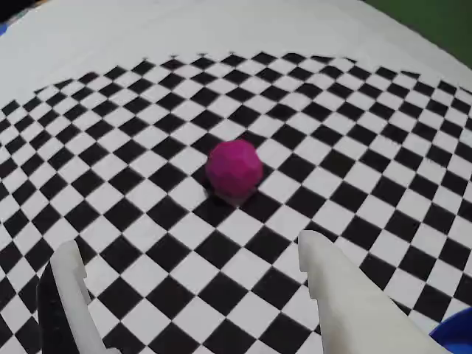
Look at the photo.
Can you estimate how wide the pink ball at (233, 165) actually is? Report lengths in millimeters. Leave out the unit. 32
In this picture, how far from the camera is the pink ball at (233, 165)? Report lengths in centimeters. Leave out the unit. 22.9
